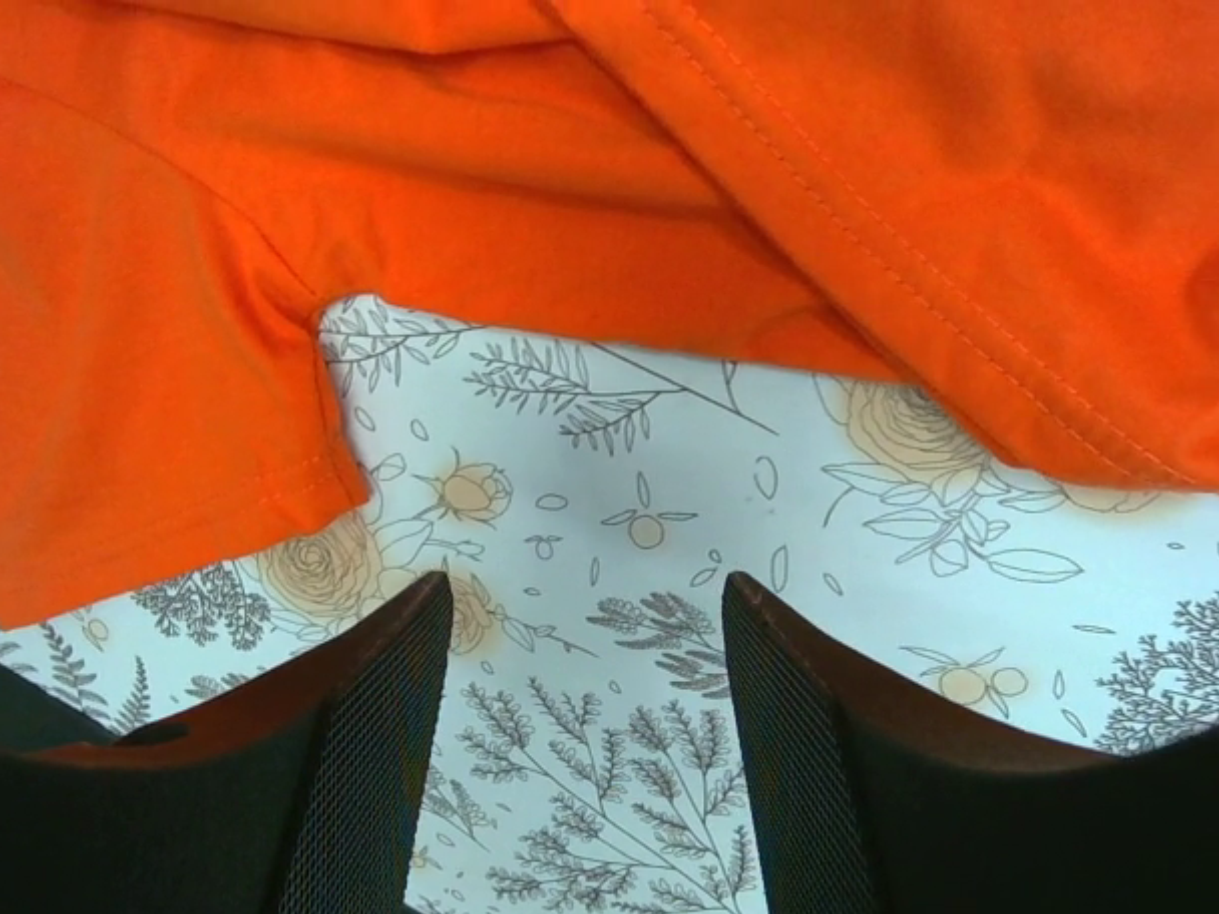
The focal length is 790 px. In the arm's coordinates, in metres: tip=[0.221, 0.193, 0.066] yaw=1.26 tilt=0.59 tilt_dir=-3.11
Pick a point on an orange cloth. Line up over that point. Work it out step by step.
Orange cloth: pixel (967, 199)
Going straight down, the gripper lands at: (634, 498)
Offset right in the picture ≈ 0.064 m
Offset up in the picture ≈ 0.071 m
Picture right, in the arm's axes = (cos(yaw), sin(yaw)) = (cos(1.26), sin(1.26)) = (0.306, 0.952)
Picture up, in the arm's axes = (-sin(yaw), cos(yaw)) = (-0.952, 0.306)
Move = offset right · picture right + offset up · picture up = 0.064 · (0.306, 0.952) + 0.071 · (-0.952, 0.306) = (-0.048, 0.083) m
Goal = tip + move = (0.221, 0.193) + (-0.048, 0.083) = (0.173, 0.276) m
Distance to move = √((-0.048)² + 0.083²) = 0.096 m
Lined up before the move (within 0.02 m)? 0.096 ≥ 0.02, so no
